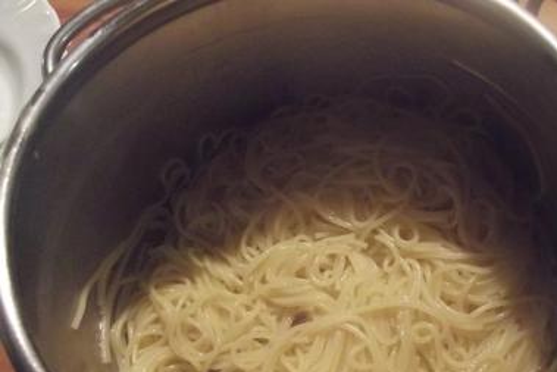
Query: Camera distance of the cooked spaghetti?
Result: ~21.4 inches
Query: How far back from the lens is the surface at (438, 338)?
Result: ~20.8 inches
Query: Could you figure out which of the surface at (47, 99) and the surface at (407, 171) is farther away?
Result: The surface at (407, 171)
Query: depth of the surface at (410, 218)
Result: ~22.3 inches
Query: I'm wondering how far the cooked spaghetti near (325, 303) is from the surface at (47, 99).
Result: ~5.8 inches
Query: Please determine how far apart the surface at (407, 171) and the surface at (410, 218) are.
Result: ~1.0 inches
